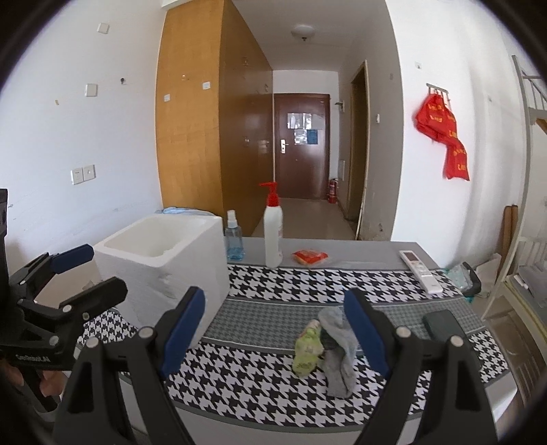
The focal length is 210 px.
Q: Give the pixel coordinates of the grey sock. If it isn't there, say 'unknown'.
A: 338,353
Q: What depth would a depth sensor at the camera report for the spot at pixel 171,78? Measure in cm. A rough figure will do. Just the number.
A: 117
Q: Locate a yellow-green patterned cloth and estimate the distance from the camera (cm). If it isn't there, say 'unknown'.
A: 308,349, 24 centimetres
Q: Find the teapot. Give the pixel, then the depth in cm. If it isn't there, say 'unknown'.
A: unknown
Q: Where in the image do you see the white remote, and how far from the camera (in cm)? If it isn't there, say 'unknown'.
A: 420,271, 41 centimetres
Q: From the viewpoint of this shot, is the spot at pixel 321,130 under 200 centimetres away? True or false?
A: false
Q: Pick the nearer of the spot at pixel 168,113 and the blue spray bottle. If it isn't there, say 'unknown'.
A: blue spray bottle
